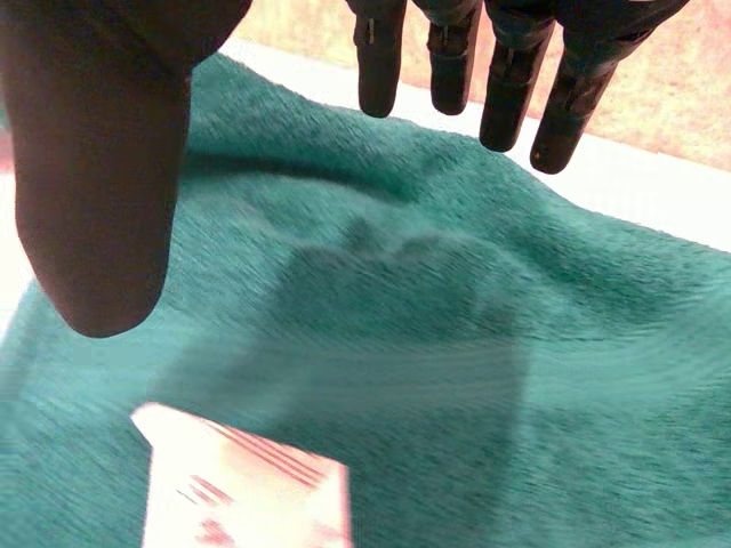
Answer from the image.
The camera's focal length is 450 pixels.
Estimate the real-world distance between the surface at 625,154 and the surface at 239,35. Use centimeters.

65.7

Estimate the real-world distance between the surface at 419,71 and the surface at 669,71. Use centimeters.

33.2

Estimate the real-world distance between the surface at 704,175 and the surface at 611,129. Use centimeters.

12.7

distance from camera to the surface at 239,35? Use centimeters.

79.6

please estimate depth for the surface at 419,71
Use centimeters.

69.5

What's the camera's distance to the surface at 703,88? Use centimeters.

55.7

